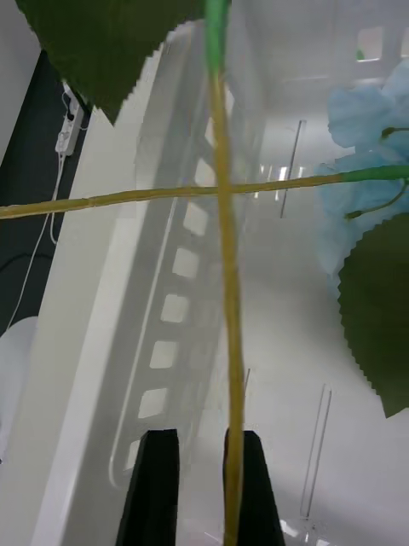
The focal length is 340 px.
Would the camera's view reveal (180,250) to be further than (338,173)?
No

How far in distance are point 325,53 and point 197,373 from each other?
22.6 centimetres

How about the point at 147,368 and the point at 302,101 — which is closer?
the point at 147,368

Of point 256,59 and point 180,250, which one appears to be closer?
point 180,250

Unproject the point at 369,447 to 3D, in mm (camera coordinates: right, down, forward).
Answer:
(95, 99, 188)

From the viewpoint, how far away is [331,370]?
0.203 m

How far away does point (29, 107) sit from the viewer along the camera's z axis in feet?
1.309

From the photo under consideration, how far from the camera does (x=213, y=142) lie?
7.65 inches

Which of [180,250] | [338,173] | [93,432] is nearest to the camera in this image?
[93,432]

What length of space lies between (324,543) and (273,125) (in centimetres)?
27.1

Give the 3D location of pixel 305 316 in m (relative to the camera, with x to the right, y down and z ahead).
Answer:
(0.066, 0.028, 0.215)

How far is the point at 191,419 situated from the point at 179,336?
0.215 feet

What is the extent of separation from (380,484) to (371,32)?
261mm

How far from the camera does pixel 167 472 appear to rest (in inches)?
3.50

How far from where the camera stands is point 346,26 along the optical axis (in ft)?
0.651

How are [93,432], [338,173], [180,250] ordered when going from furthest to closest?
[338,173] → [180,250] → [93,432]

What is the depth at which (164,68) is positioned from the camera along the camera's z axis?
165 millimetres

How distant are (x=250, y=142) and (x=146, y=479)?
21.3cm

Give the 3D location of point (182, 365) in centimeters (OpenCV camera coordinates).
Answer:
(-1.2, 5.5, 20.0)

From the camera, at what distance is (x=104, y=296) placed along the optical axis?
0.500 feet

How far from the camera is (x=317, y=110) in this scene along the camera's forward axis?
0.241 m

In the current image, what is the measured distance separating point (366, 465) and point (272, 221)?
0.160 metres

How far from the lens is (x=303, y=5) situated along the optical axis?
192mm
